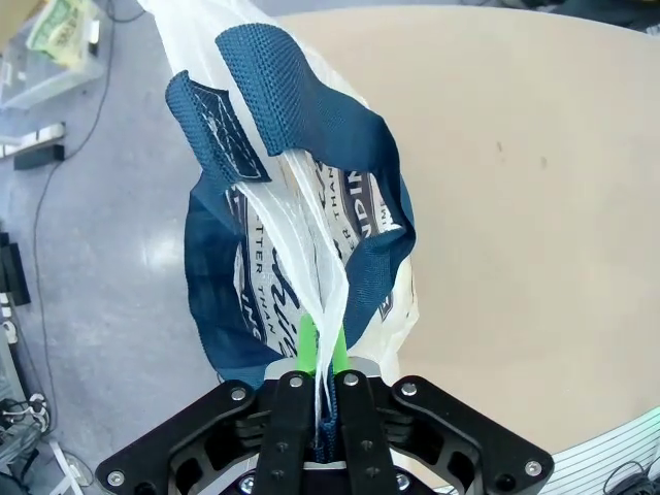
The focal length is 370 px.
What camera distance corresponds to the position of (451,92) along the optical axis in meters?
0.351

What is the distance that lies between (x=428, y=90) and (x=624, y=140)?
26.7cm

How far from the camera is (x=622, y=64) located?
336 millimetres

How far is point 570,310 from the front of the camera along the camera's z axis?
37.9cm

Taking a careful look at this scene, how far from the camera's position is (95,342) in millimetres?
1271

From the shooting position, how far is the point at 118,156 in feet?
3.836

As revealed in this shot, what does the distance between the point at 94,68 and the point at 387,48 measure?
1.335 metres

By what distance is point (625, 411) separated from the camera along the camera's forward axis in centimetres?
39.7

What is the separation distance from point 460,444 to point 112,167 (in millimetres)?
1448

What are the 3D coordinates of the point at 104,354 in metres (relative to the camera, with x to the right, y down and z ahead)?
(-0.940, 0.356, 1.277)

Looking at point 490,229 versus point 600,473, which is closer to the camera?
point 490,229

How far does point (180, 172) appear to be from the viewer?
3.866ft

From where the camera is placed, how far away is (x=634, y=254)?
0.369 meters

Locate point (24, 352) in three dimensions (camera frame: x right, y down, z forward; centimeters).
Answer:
(-147.9, 40.6, 128.4)

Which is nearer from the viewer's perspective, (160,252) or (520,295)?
(520,295)

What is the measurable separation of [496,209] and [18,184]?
179.1cm

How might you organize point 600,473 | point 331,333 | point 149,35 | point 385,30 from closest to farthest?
point 331,333
point 385,30
point 600,473
point 149,35

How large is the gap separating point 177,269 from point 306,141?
4.054 feet

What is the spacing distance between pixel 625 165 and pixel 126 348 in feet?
5.115

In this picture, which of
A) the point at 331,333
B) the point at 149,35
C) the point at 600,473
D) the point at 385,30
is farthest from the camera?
the point at 149,35

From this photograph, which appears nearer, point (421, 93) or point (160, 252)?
point (421, 93)

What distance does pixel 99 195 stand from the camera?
3.904ft

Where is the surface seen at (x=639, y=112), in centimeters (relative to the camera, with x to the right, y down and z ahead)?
(39.9, -20.2, 34.4)
